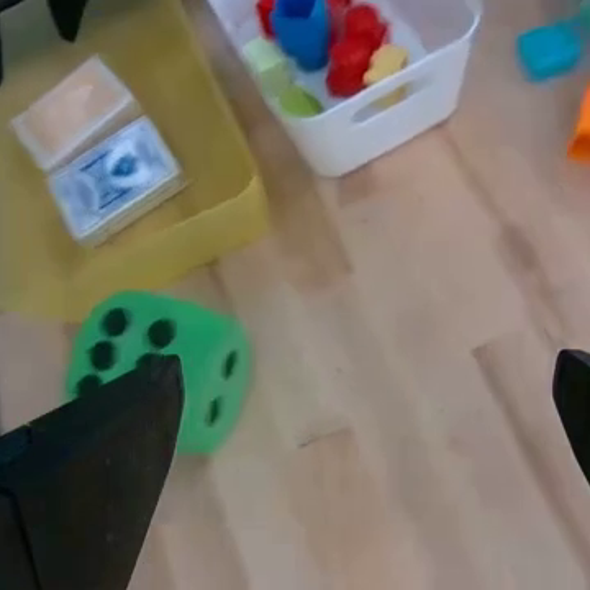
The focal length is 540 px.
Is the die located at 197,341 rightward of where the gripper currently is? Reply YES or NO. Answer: NO
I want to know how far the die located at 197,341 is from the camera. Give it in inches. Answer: 11.4 inches
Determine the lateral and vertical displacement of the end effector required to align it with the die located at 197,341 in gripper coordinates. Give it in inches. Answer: left 3.3 inches, down 2.8 inches
